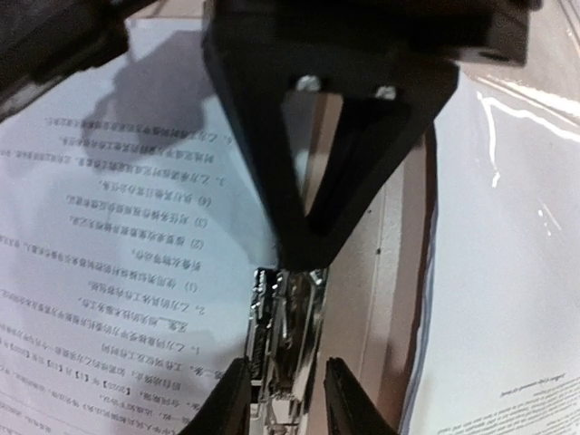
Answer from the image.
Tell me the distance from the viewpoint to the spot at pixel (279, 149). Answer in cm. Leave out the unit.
7.3
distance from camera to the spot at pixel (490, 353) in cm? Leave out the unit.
12.5
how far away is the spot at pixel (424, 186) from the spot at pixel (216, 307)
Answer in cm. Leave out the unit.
10.7
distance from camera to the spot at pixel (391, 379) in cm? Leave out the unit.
12.3
